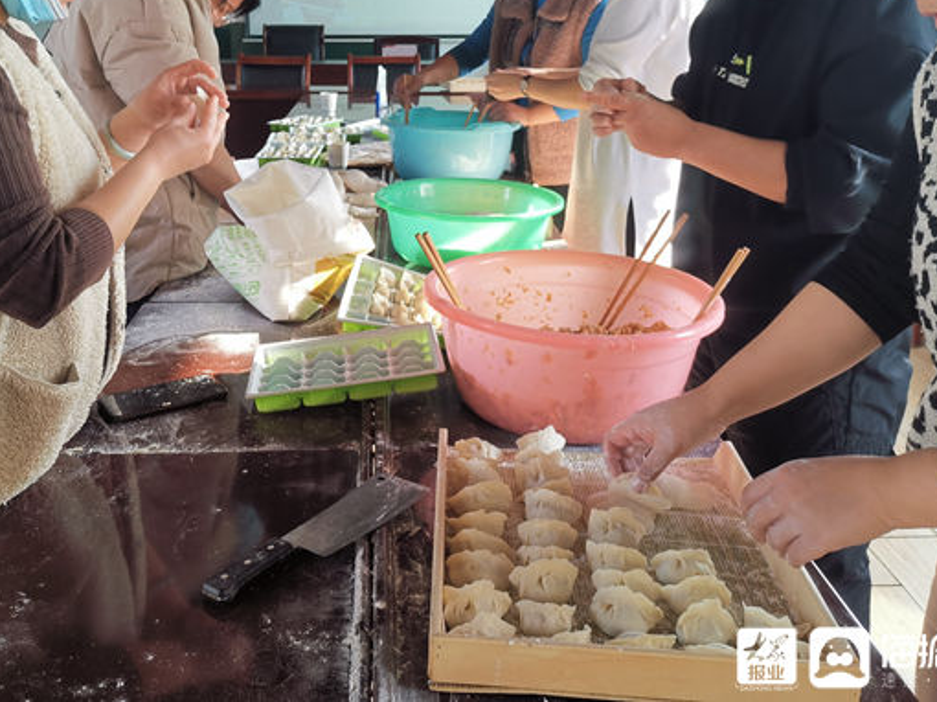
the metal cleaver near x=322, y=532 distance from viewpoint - 118.0 cm
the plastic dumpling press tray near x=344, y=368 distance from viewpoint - 151.2 cm
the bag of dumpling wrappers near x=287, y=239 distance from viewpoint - 177.6 cm
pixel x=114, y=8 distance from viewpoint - 203.2 cm
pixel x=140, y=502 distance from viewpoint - 126.3 cm
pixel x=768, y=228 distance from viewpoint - 168.2 cm
